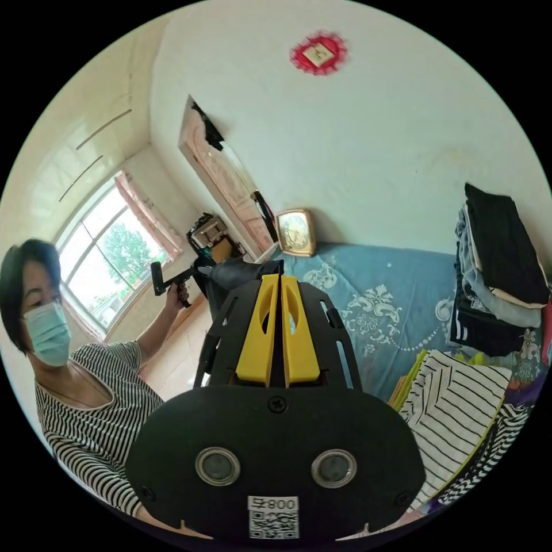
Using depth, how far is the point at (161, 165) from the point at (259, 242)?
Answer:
297.4 centimeters.
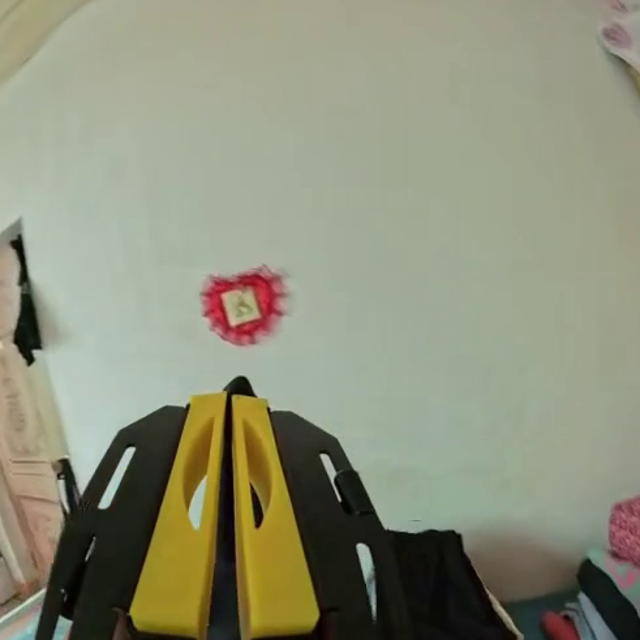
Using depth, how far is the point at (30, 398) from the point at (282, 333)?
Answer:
170.5 centimeters.
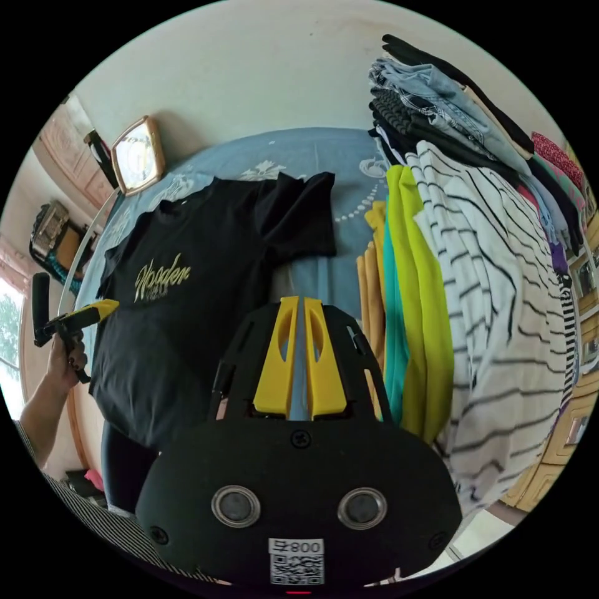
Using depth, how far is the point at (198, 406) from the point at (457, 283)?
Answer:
39.1 centimeters.
